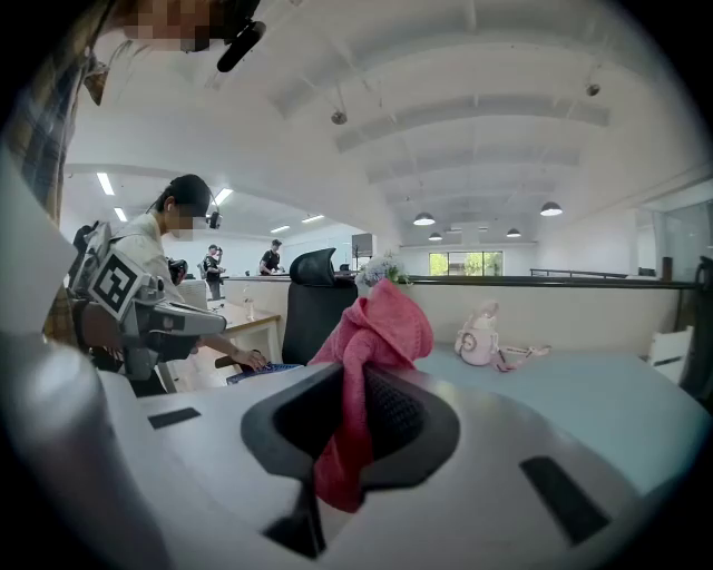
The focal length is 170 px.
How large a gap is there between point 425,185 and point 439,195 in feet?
1.922

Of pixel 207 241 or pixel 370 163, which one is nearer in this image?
pixel 370 163

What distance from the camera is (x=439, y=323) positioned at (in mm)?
603

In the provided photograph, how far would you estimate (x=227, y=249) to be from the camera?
4.498 m

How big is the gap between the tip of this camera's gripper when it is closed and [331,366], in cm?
1.6

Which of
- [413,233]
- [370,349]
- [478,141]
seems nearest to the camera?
[370,349]

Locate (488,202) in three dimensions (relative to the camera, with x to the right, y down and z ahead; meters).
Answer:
(3.722, -2.207, 3.787)

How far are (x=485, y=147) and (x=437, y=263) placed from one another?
3.863 metres

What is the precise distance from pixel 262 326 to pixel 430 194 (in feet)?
16.268

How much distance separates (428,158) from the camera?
3.040 metres

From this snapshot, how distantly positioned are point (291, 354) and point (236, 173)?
2280 millimetres

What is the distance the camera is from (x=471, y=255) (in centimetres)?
500.1

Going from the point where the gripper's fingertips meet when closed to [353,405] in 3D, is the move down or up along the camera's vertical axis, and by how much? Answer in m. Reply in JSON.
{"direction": "down", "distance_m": 0.026}

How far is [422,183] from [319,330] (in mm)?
4536

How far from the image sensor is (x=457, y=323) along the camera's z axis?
0.568 metres

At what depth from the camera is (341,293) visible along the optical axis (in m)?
0.666

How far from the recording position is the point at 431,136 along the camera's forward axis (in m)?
2.460

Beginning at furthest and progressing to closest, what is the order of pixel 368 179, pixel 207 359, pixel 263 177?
1. pixel 368 179
2. pixel 263 177
3. pixel 207 359

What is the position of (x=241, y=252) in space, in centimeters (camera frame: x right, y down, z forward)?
(-376.9, -90.4, 480.4)

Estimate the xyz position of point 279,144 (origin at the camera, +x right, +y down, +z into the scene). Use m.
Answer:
(-1.186, -2.069, 2.006)

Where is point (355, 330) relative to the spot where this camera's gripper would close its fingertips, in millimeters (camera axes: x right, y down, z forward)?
(6, -19, 3)

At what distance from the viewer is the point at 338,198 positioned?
338.6 cm

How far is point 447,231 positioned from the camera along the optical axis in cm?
535.5

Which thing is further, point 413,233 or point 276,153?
point 413,233

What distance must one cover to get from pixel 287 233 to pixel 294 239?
1.095 feet

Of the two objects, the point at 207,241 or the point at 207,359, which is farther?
the point at 207,241

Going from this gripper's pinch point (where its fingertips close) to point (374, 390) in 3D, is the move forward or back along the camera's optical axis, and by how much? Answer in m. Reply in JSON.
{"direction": "back", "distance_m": 0.022}
